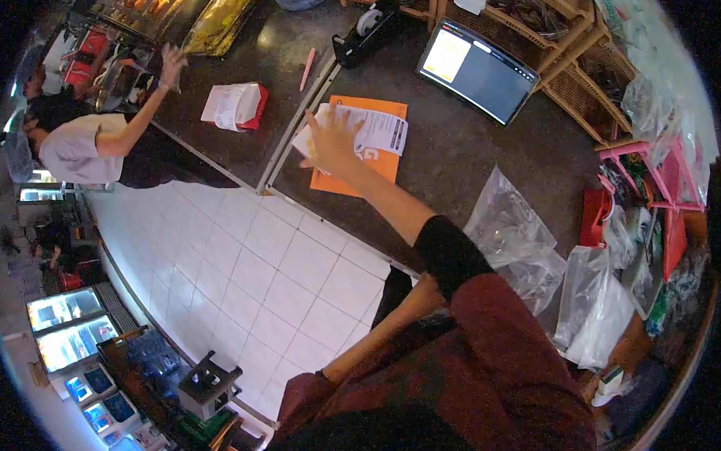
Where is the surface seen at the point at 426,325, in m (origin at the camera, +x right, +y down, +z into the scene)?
(0.095, 0.145, 0.322)

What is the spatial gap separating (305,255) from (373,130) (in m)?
1.112

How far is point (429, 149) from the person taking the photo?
51.3 centimetres

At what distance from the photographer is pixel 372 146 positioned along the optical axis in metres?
0.484

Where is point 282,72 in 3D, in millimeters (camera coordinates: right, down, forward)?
(-212, -417, 545)

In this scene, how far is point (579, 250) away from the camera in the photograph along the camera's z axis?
0.457 metres

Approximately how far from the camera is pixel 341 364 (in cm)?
35.7

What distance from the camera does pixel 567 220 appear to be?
1.505ft

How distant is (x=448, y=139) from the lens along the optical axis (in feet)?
1.646

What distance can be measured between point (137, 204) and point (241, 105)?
7.181ft

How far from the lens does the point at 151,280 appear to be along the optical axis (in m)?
1.783

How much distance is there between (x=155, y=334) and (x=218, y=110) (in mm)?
2767

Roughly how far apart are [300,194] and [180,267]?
187.0cm

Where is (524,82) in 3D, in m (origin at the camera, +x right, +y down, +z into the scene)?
(0.365, -0.312, 0.374)

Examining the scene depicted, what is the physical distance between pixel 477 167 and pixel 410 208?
0.274 metres

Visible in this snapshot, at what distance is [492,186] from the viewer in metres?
0.472

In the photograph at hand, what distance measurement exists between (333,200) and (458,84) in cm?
39.9

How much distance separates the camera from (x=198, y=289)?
164.2cm
